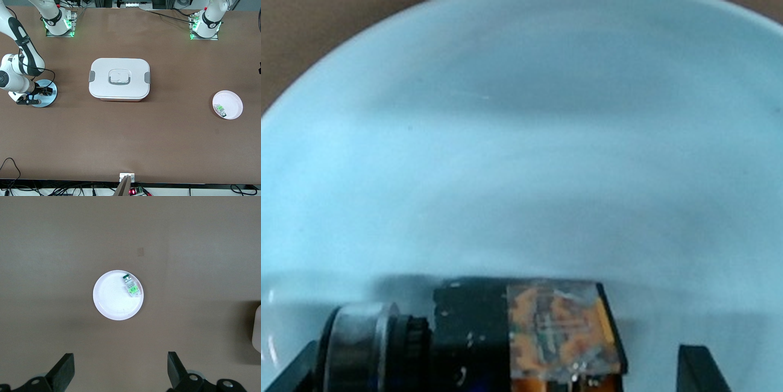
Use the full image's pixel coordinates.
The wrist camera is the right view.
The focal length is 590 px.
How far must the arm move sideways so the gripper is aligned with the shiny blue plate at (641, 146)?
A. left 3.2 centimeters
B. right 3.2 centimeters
B.
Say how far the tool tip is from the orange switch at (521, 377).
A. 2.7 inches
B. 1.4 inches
B.
